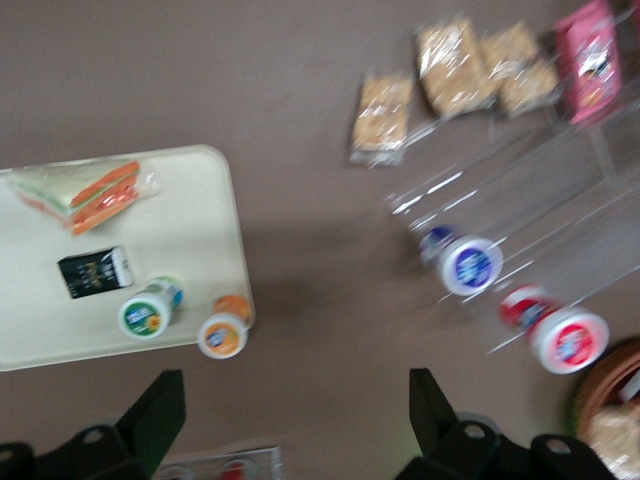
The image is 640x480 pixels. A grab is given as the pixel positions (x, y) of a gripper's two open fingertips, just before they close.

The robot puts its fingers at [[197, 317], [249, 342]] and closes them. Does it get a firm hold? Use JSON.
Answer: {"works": true}

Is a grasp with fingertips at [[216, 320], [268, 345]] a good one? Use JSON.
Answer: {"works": false, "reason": "finger_hits_object"}

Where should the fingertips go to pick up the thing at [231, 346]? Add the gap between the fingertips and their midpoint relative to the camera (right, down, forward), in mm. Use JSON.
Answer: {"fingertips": [[196, 318], [254, 335]], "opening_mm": 76, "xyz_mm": [-126, 111, 493]}

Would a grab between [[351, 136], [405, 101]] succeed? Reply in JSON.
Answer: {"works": false, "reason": "too_narrow"}

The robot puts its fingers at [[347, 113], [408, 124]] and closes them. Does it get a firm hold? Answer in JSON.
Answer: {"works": true}

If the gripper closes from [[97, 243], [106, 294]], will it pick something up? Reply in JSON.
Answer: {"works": true}

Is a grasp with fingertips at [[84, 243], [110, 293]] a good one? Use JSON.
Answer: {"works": true}

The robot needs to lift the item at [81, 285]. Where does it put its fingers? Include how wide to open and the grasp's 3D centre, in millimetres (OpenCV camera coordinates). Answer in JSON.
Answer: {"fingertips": [[89, 242], [108, 295]], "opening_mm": 75, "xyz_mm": [-299, 38, 509]}

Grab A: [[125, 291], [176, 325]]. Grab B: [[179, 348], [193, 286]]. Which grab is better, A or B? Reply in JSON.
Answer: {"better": "A", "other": "misses"}

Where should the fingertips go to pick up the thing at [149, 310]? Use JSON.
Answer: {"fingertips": [[125, 290], [176, 327]]}

